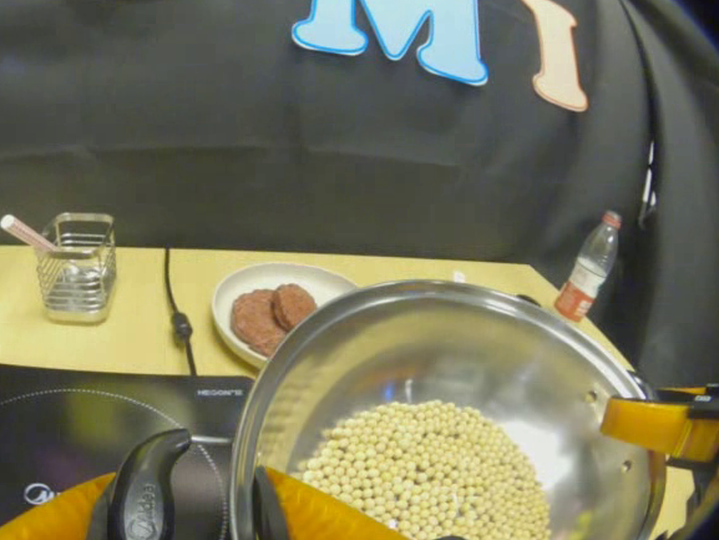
Of the two, the spot at pixel (333, 528) and the spot at pixel (239, 51), which is closest to the camera?
Answer:
the spot at pixel (333, 528)
Of the two, the spot at pixel (357, 477) and the spot at pixel (438, 94), which is closest to the camera?
Answer:
the spot at pixel (357, 477)
Of the two, the spot at pixel (190, 288) and the spot at pixel (223, 221), which is closest to the camera?
Answer:
the spot at pixel (190, 288)
At what distance from the camera does the spot at pixel (299, 312) appear?
Answer:
45.8 centimetres
how far the spot at pixel (239, 51) from the spot at pixel (190, 288)
Answer:
38.1 centimetres
